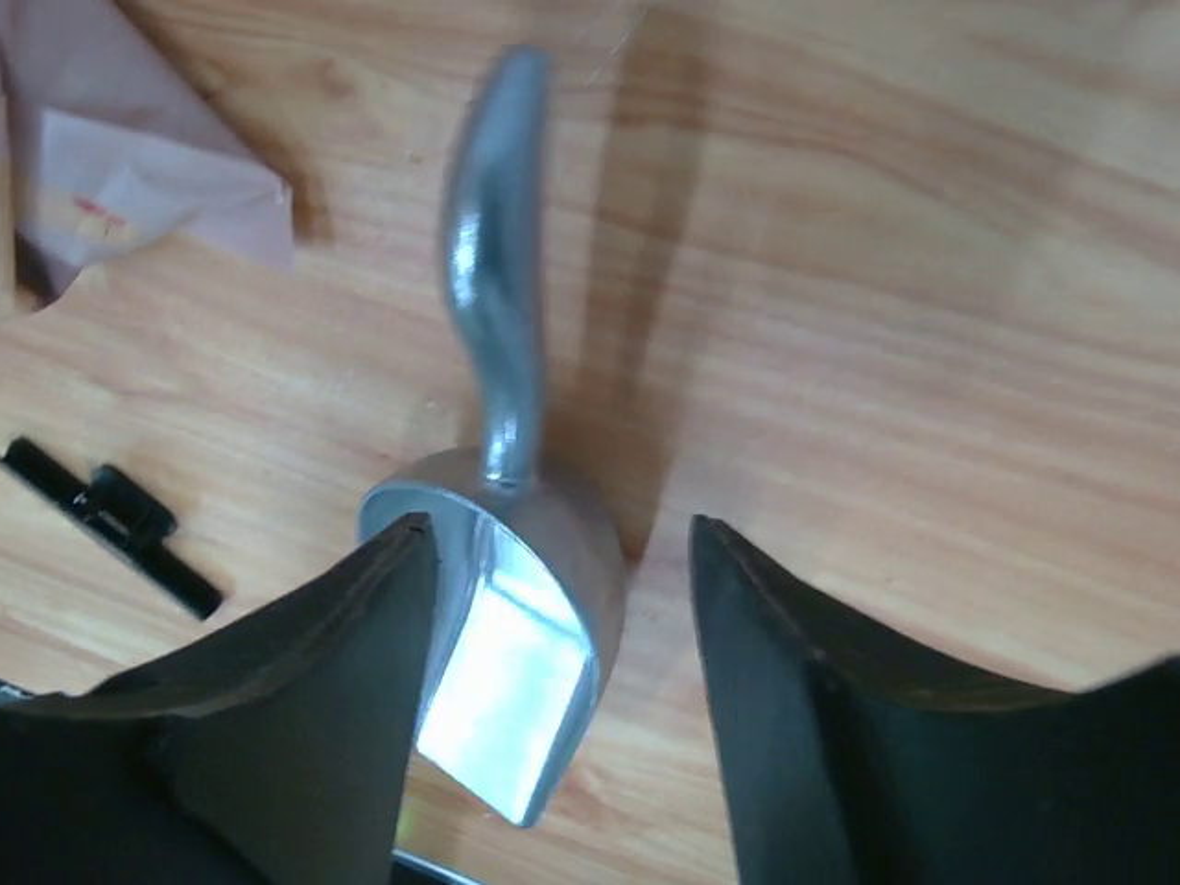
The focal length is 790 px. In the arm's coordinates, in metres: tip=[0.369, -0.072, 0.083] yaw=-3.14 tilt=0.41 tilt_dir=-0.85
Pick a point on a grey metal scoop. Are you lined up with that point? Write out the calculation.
Grey metal scoop: at (533, 502)
Spot straight below the gripper: (619, 367)
Offset right in the picture ≈ -0.013 m
Offset up in the picture ≈ -0.021 m
Picture right, in the arm's axes = (cos(yaw), sin(yaw)) = (cos(-3.14), sin(-3.14)) = (-1.000, -0.002)
Picture up, in the arm's axes = (-sin(yaw), cos(yaw)) = (0.002, -1.000)
Move = offset right * picture right + offset up * picture up = -0.013 * (-1.000, -0.002) + (-0.021) * (0.002, -1.000) = (0.013, 0.021) m
New position = tip + move = (0.369, -0.072) + (0.013, 0.021) = (0.382, -0.051) m
Distance to move = sqrt(0.013^2 + 0.021^2) = 0.025 m
Lined up (within 0.02 m)? 0.025 >= 0.02, so no
